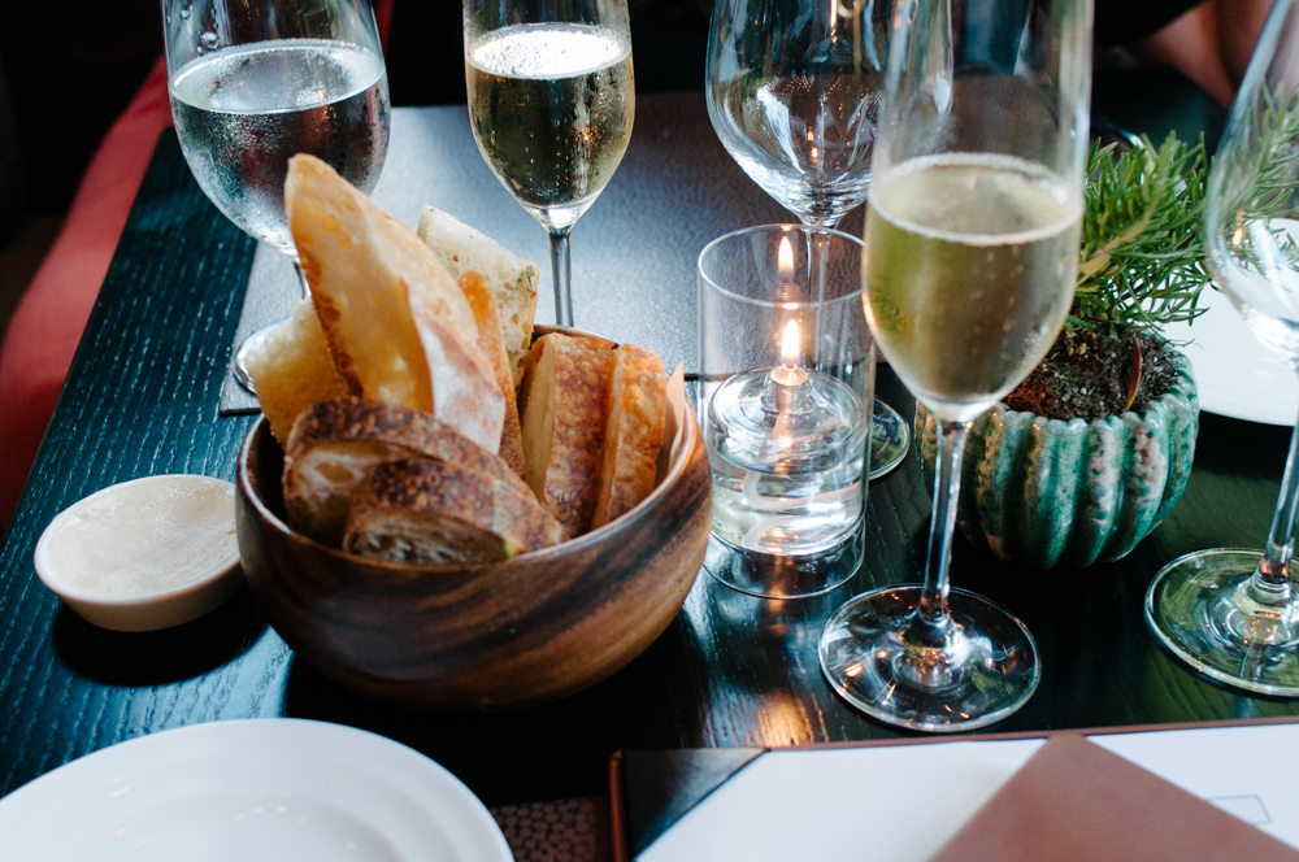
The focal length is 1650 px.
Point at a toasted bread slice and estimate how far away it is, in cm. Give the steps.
Position in the image: (389, 305)
Edges: (290, 160), (490, 448)
Apparent size = √((490 - 290)² + (448 - 160)²) = 351 px
Real size ≈ 10.8 cm
Depth = focal length · real size / apparent size = 1650 · 10.8 / 351 = 50.8 cm
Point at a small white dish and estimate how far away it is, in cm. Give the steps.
Position in the image: (144, 553)
Edges: (38, 574), (233, 535)
Apparent size = √((233 - 38)² + (574 - 535)²) = 199 px
Real size ≈ 7.1 cm
Depth = focal length · real size / apparent size = 1650 · 7.1 / 199 = 58.9 cm
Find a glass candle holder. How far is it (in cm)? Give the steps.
Position in the image: (785, 406)
Edges: (782, 225), (787, 596)
Apparent size = √((787 - 782)² + (596 - 225)²) = 371 px
Real size ≈ 14.0 cm
Depth = focal length · real size / apparent size = 1650 · 14.0 / 371 = 62.3 cm
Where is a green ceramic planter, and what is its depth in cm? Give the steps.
Position in the image: (1072, 478)
Edges: (960, 501), (1194, 452)
Apparent size = √((1194 - 960)² + (501 - 452)²) = 239 px
Real size ≈ 8.4 cm
Depth = focal length · real size / apparent size = 1650 · 8.4 / 239 = 58.0 cm
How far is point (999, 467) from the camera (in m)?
0.584
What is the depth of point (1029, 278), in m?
0.498
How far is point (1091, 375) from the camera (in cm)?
58.9
